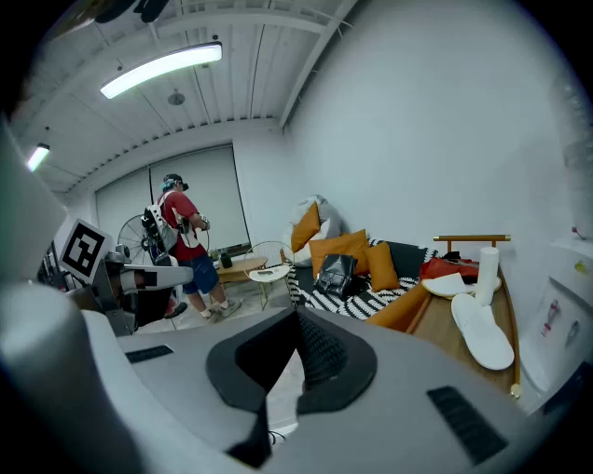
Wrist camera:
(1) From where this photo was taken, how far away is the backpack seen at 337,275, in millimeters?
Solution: 940 millimeters
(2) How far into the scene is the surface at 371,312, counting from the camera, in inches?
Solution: 27 inches
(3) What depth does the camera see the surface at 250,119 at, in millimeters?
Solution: 2166 millimeters
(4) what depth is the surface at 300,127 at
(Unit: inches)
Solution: 75 inches
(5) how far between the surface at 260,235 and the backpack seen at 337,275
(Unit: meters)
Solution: 1.88 meters
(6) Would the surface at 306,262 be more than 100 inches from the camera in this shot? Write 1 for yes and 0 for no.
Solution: 0
